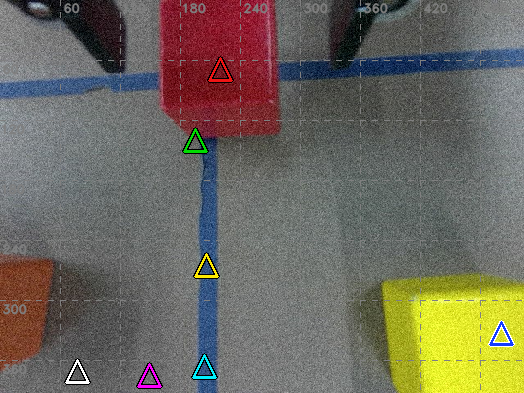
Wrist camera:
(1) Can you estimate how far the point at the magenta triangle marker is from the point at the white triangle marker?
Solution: ~3.8 cm
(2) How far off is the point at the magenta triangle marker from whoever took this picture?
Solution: ~19.1 cm
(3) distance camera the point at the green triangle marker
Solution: ~20.4 cm
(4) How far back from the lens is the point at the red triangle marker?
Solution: ~15.8 cm
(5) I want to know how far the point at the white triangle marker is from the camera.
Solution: ~19.4 cm
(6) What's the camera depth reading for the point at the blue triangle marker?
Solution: ~13.5 cm
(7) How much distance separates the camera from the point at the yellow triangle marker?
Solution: ~19.5 cm
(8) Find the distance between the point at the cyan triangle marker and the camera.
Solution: ~18.9 cm
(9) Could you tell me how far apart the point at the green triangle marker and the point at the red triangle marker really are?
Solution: ~5.4 cm
